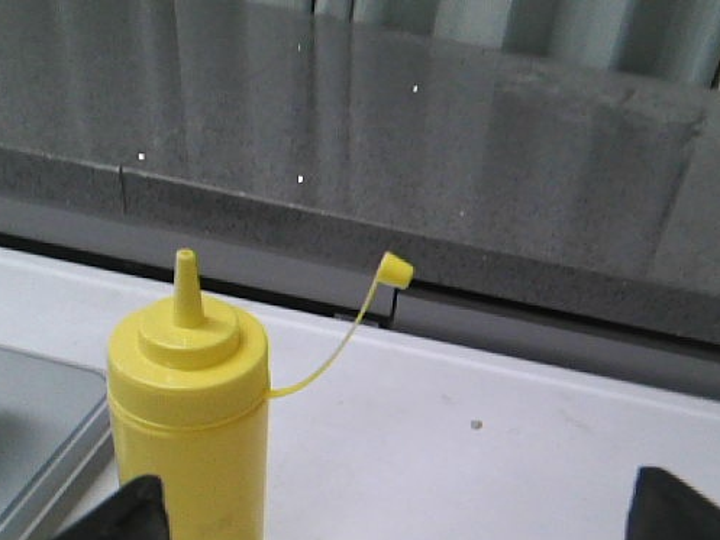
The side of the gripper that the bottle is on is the left.
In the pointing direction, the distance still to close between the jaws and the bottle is 5.4 inches.
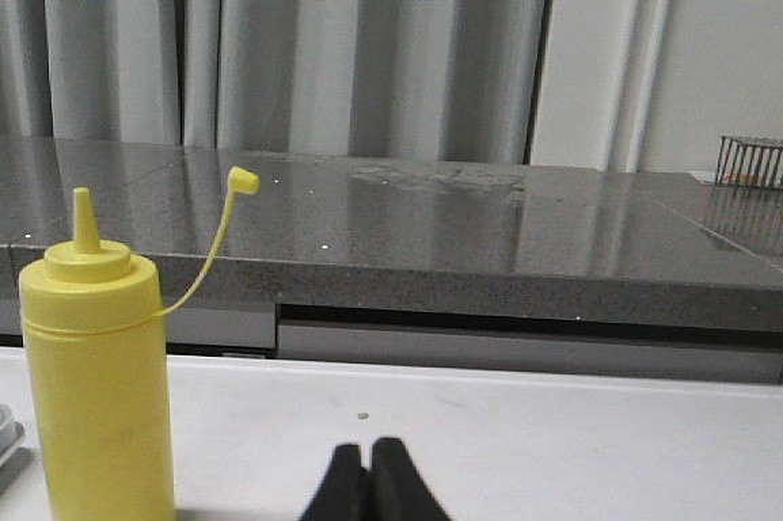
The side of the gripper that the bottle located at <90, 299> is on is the left.
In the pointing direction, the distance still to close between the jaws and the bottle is 7.0 inches.
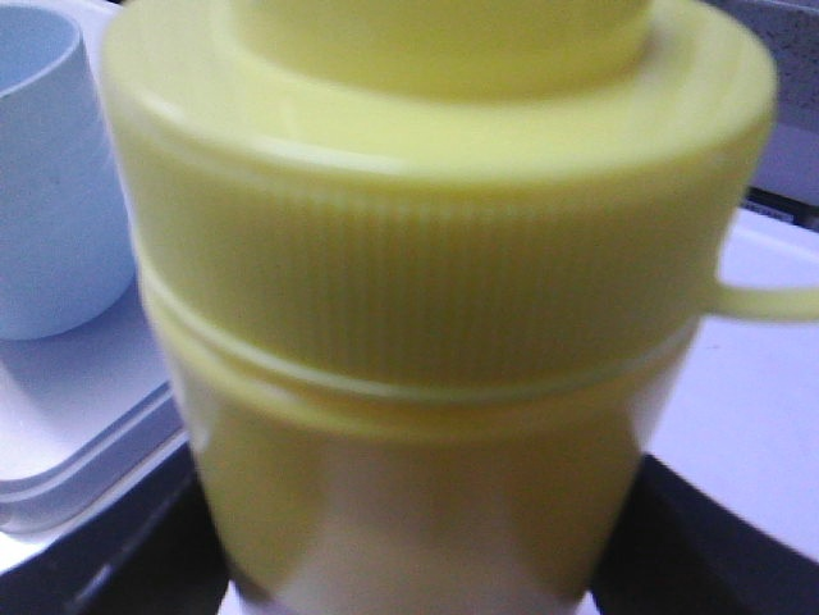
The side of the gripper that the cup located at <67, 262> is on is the left.
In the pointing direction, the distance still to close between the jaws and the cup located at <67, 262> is 3.2 inches.
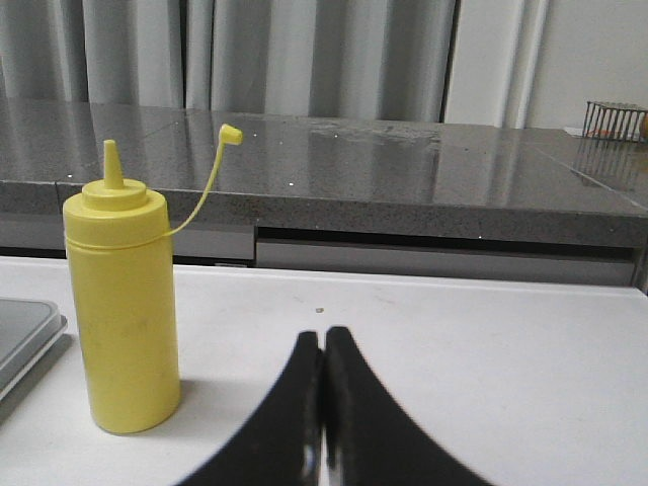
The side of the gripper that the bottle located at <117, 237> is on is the left.
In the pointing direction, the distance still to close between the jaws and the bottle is 7.0 inches.
